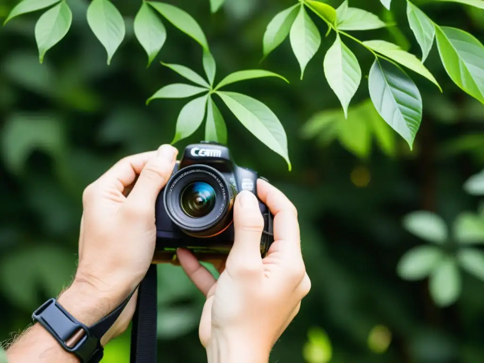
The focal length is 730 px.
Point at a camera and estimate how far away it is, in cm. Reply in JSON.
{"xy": [204, 204], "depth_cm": 65.8}
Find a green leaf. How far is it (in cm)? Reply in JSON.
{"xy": [395, 99], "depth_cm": 55.7}
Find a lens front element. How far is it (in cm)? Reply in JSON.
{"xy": [198, 199], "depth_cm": 65.9}
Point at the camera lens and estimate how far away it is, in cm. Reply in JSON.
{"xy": [200, 201], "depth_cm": 65.9}
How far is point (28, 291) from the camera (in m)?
0.869
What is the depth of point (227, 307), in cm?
58.5
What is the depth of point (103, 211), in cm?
65.8
